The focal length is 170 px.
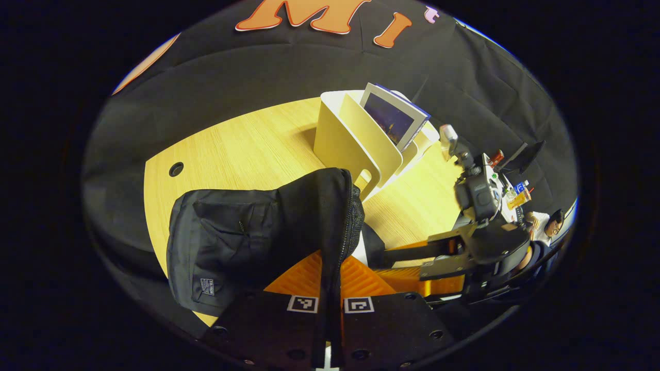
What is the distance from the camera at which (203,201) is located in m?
0.236

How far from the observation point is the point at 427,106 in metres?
0.742

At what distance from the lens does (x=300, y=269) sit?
0.347 ft

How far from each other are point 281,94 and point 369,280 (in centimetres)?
60.7

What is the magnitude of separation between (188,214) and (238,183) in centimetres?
15.1

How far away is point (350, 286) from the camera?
0.289ft

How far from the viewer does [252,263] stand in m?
0.239

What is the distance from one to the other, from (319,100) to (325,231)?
0.629 metres

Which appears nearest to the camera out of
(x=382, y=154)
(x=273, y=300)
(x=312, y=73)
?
(x=273, y=300)

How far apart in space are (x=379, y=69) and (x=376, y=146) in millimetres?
545

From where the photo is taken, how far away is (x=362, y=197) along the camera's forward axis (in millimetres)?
359

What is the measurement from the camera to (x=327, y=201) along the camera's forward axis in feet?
0.489

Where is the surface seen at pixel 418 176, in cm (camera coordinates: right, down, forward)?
(28.9, -4.3, 47.4)

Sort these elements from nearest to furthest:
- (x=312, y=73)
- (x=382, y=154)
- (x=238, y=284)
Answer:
1. (x=238, y=284)
2. (x=382, y=154)
3. (x=312, y=73)

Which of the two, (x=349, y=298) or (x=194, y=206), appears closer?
(x=349, y=298)

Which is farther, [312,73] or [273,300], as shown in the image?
[312,73]

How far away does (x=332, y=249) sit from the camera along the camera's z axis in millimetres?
124

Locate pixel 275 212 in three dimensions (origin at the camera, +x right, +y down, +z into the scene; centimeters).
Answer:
(-9.4, 4.6, 27.5)

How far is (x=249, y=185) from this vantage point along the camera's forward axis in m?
0.349

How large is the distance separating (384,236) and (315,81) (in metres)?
0.606

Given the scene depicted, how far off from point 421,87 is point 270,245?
0.974 m

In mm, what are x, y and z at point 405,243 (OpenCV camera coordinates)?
(183, 151, 347)

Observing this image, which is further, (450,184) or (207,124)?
(450,184)
